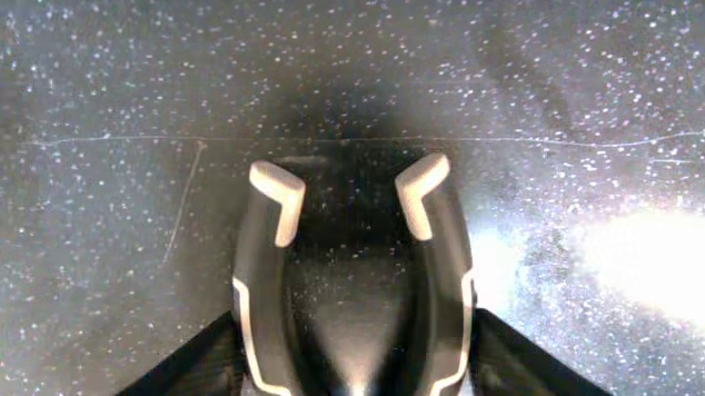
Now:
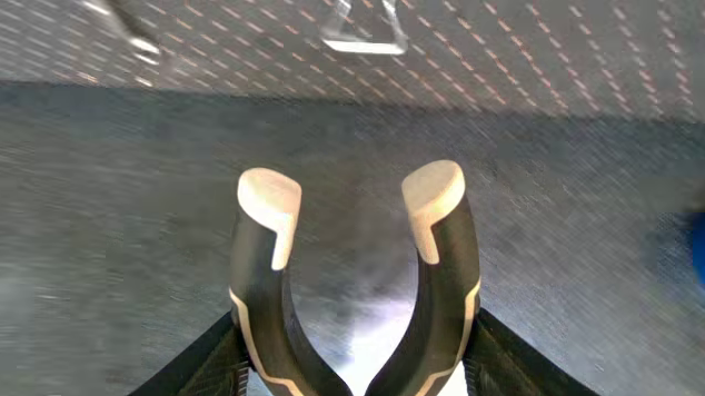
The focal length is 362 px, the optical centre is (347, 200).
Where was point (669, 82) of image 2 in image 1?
out of view
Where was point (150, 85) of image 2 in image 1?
out of view
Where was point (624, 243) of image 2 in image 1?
out of view
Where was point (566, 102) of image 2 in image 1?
out of view
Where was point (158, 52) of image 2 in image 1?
out of view
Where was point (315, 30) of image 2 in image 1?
out of view
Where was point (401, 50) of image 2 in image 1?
out of view
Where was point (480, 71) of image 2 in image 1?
out of view
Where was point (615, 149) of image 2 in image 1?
out of view
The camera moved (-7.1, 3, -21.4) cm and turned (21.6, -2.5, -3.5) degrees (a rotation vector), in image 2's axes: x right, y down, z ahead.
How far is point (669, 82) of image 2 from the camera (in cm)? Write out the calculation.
Match in image 1: out of view, so can't triangulate
Depth by eye ≈ 26.6 cm
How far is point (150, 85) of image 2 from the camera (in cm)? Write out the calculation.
Match in image 1: out of view, so can't triangulate
Depth by eye ≈ 31.9 cm
